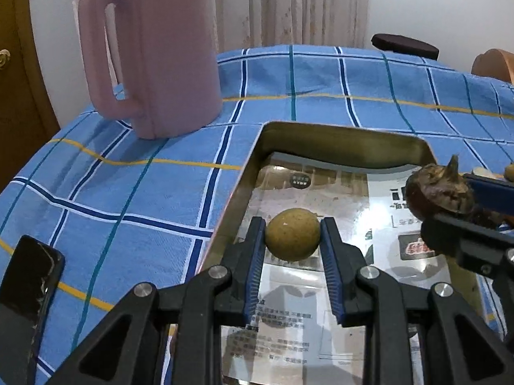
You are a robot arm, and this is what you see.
Q: Grasp planning: width of the small round tan fruit at x=293, y=231? Measure in cm.
A: 2.4 centimeters
